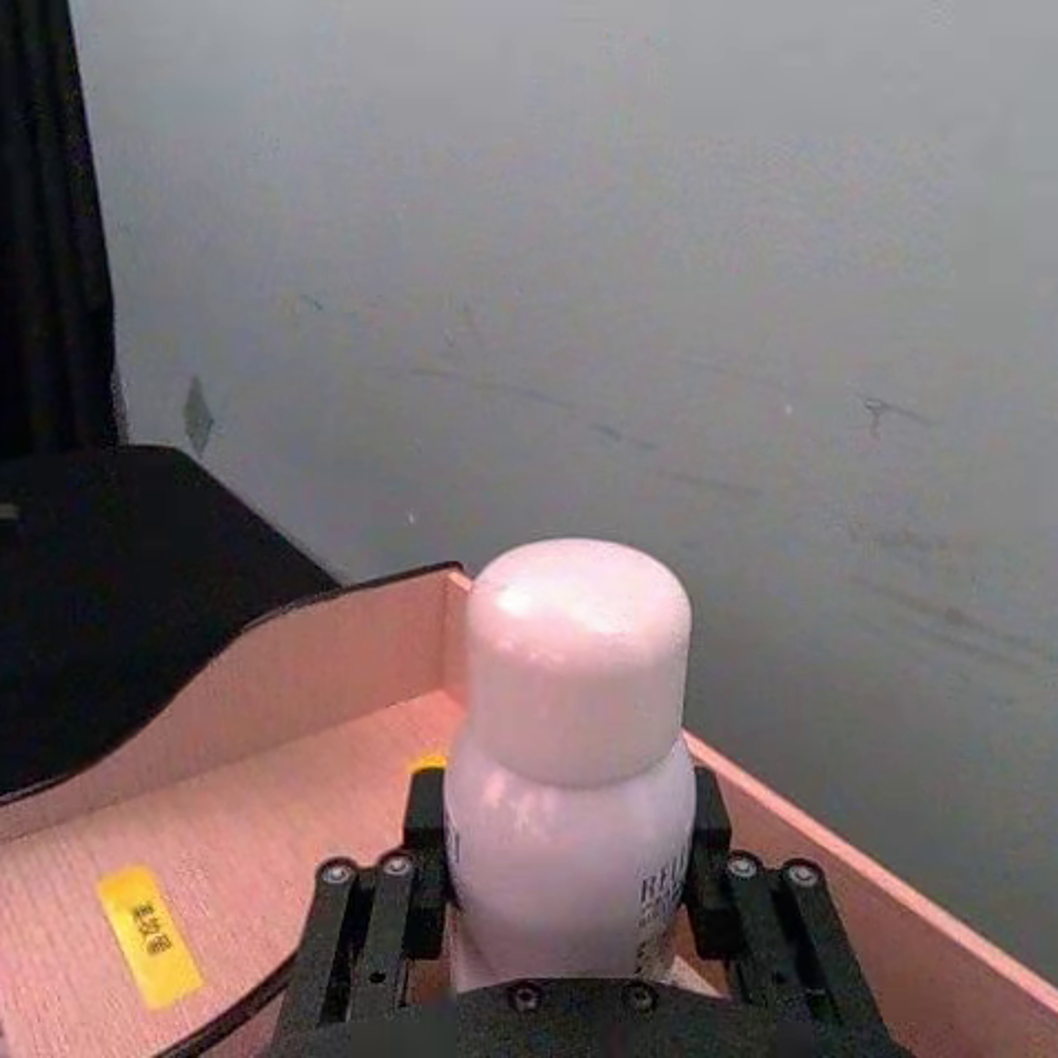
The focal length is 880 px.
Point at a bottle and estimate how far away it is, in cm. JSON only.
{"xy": [568, 781], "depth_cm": 12.7}
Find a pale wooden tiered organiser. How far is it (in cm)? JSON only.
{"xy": [273, 764], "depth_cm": 30.8}
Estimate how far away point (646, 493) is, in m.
0.371
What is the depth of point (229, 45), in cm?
57.4
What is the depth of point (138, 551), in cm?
62.8
